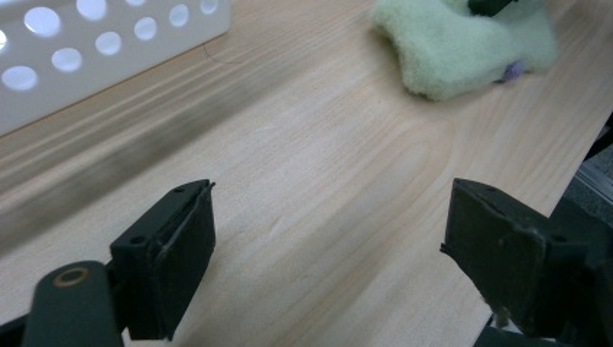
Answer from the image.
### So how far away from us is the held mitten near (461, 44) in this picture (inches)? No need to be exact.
6 in

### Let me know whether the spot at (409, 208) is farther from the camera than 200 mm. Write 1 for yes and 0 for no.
0

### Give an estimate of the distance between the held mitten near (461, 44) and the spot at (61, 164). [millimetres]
186 mm

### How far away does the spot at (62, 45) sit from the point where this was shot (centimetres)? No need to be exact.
10 cm

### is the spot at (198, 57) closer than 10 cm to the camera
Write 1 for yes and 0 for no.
0

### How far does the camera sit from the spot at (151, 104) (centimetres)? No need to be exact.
13 cm

